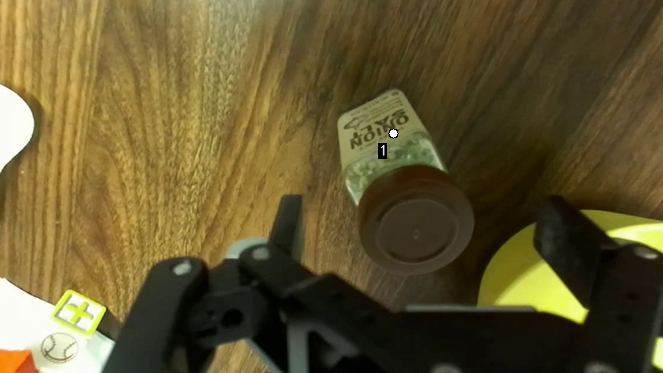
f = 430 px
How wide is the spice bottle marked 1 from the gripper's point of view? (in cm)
4 cm.
